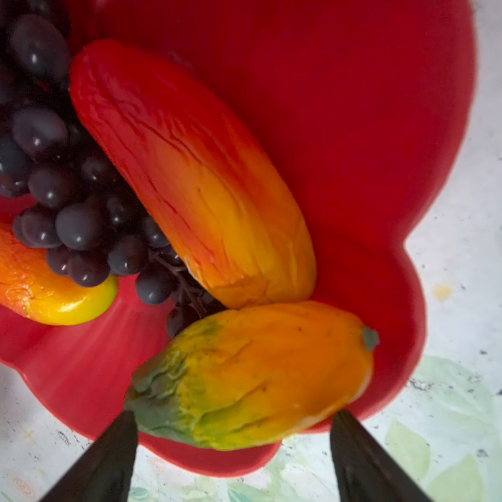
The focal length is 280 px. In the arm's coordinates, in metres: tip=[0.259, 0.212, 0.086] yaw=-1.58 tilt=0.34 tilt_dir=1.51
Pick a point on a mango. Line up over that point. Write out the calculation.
Mango: at (257, 373)
Going straight down, the gripper lands at: (230, 427)
Offset right in the image ≈ 0.007 m
Offset up in the image ≈ 0.019 m
Image right, in the arm's axes = (cos(yaw), sin(yaw)) = (cos(-1.58), sin(-1.58)) = (-0.009, -1.000)
Image up, in the arm's axes = (-sin(yaw), cos(yaw)) = (1.000, -0.009)
Move = offset right * image right + offset up * image up = 0.007 * (-0.009, -1.000) + 0.019 * (1.000, -0.009) = (0.019, -0.007) m
Goal = tip + move = (0.259, 0.212) + (0.019, -0.007) = (0.278, 0.205) m
Length of the move = sqrt(0.019^2 + (-0.007)^2) = 0.02025 m
Lined up before moving (within 0.02 m)? 0.02025 >= 0.02, so no
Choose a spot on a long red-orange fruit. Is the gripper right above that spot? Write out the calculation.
Long red-orange fruit: at (187, 174)
Going straight down, the gripper lands at: (230, 427)
Offset right in the image ≈ -0.026 m
Offset up in the image ≈ 0.071 m
Image right, in the arm's axes = (cos(yaw), sin(yaw)) = (cos(-1.58), sin(-1.58)) = (-0.009, -1.000)
Image up, in the arm's axes = (-sin(yaw), cos(yaw)) = (1.000, -0.009)
Move = offset right * image right + offset up * image up = -0.026 * (-0.009, -1.000) + 0.071 * (1.000, -0.009) = (0.071, 0.025) m
Goal = tip + move = (0.259, 0.212) + (0.071, 0.025) = (0.330, 0.237) m
Length of the move = sqrt(0.071^2 + 0.025^2) = 0.075 m
Lined up (within 0.02 m)? 0.075 >= 0.02, so no
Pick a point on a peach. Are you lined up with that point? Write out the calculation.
Peach: at (35, 283)
Going straight down, the gripper lands at: (230, 427)
Offset right in the image ≈ -0.115 m
Offset up in the image ≈ 0.017 m
Image right, in the arm's axes = (cos(yaw), sin(yaw)) = (cos(-1.58), sin(-1.58)) = (-0.009, -1.000)
Image up, in the arm's axes = (-sin(yaw), cos(yaw)) = (1.000, -0.009)
Move = offset right * image right + offset up * image up = -0.115 * (-0.009, -1.000) + 0.017 * (1.000, -0.009) = (0.018, 0.115) m
Goal = tip + move = (0.259, 0.212) + (0.018, 0.115) = (0.277, 0.327) m
Length of the move = sqrt(0.018^2 + 0.115^2) = 0.116 m
Lined up (within 0.02 m)? 0.116 >= 0.02, so no
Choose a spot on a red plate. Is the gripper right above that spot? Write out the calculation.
Red plate: at (382, 130)
Going straight down, the gripper lands at: (230, 427)
Offset right in the image ≈ 0.033 m
Offset up in the image ≈ 0.084 m
Image right, in the arm's axes = (cos(yaw), sin(yaw)) = (cos(-1.58), sin(-1.58)) = (-0.009, -1.000)
Image up, in the arm's axes = (-sin(yaw), cos(yaw)) = (1.000, -0.009)
Move = offset right * image right + offset up * image up = 0.033 * (-0.009, -1.000) + 0.084 * (1.000, -0.009) = (0.084, -0.034) m
Goal = tip + move = (0.259, 0.212) + (0.084, -0.034) = (0.343, 0.178) m
Length of the move = sqrt(0.084^2 + (-0.034)^2) = 0.091 m
Lined up (within 0.02 m)? 0.091 >= 0.02, so no
